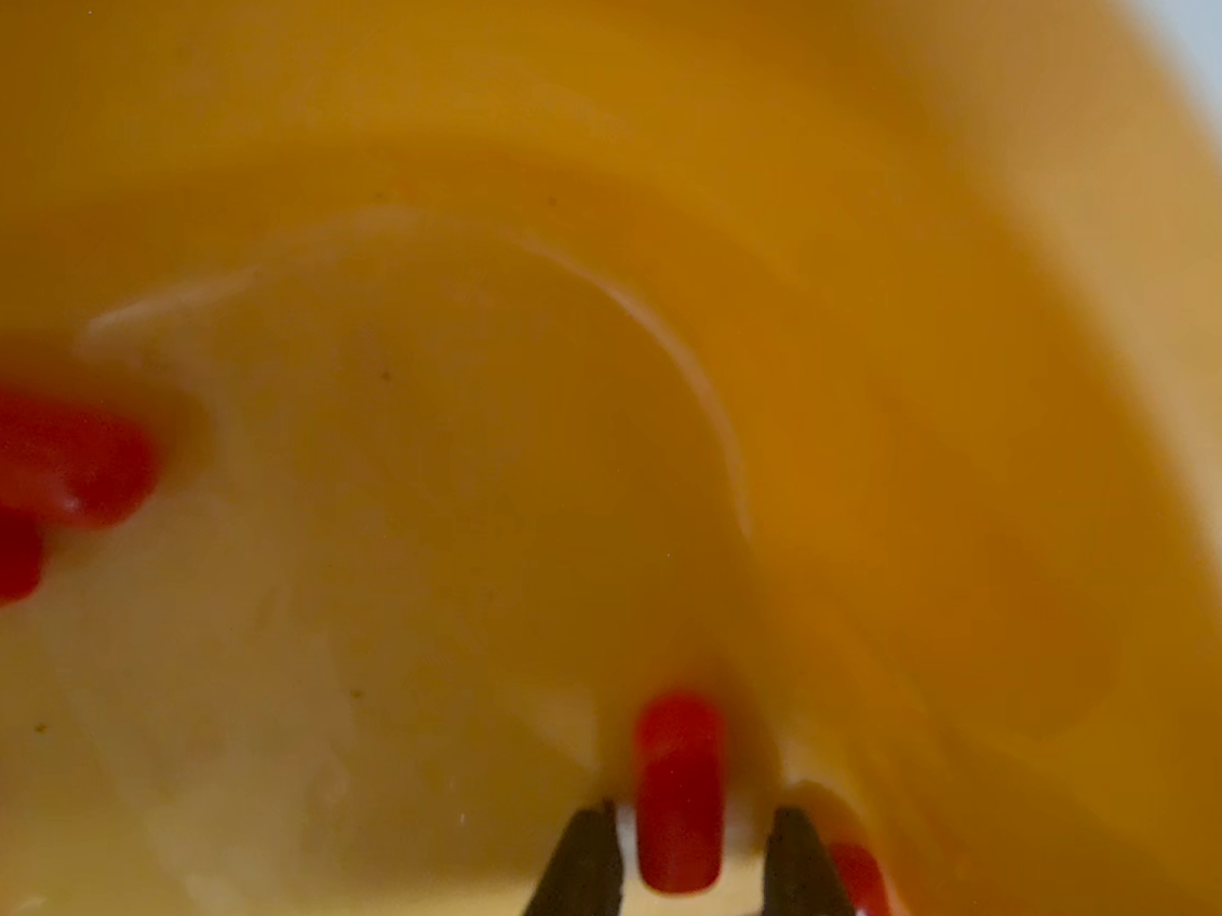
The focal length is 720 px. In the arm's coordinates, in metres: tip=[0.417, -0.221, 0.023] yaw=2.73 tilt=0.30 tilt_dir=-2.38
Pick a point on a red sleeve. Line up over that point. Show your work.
Red sleeve: pixel (677, 765)
Spot straight below the gripper: (693, 844)
Error right in the picture: about -0.002 m
Error up in the picture: about 0.013 m
Picture right, in the arm's axes = (cos(yaw), sin(yaw)) = (cos(2.73), sin(2.73)) = (-0.916, 0.400)
Picture up, in the arm's axes = (-sin(yaw), cos(yaw)) = (-0.400, -0.916)
Move = error right * picture right + error up * picture up = -0.002 * (-0.916, 0.400) + 0.013 * (-0.400, -0.916) = (-0.003, -0.013) m
Target = tip + move = (0.417, -0.221) + (-0.003, -0.013) = (0.414, -0.234) m
Length of the move = sqrt((-0.003)^2 + (-0.013)^2) = 0.013 m
Lined up before the move (within 0.02 m)? 0.013 < 0.02, so yes
